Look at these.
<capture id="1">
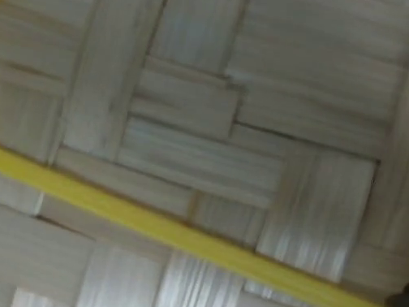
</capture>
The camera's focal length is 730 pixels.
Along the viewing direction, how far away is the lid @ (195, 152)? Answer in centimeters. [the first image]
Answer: 14.3 cm.
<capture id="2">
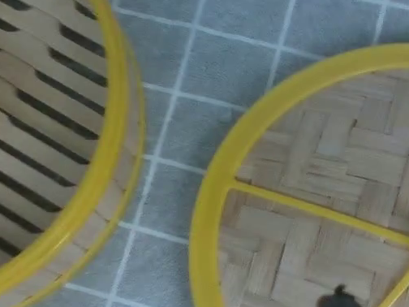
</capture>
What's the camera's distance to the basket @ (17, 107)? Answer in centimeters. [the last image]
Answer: 38.4 cm.
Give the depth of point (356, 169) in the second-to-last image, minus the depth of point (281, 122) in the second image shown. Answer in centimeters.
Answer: -23.5 cm.
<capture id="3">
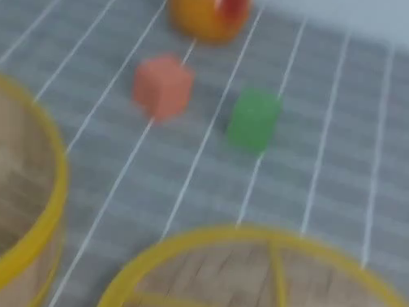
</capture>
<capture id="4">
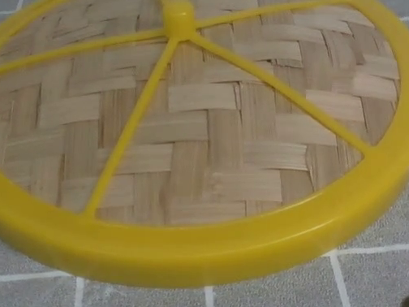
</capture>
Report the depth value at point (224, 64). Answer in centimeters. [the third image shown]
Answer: 70.9 cm.
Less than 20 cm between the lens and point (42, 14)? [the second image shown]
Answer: No.
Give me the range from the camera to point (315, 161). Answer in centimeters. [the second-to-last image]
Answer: 62.0 cm.
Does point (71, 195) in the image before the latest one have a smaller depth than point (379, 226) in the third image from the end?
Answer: No.
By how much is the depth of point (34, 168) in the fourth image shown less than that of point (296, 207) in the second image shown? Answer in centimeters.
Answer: 6.4 cm.
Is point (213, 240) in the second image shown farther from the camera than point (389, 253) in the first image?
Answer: Yes.
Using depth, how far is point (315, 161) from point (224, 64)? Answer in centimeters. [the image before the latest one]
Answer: 14.8 cm.
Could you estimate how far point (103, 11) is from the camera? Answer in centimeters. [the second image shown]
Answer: 35.0 cm.
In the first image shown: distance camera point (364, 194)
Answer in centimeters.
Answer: 14.0 cm.
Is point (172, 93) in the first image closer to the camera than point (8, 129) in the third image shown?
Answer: Yes.
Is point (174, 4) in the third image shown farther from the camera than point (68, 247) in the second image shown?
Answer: Yes.
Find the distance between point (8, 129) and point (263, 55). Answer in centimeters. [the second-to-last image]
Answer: 30.4 cm.
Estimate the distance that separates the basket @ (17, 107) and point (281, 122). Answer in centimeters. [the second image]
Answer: 13.8 cm.
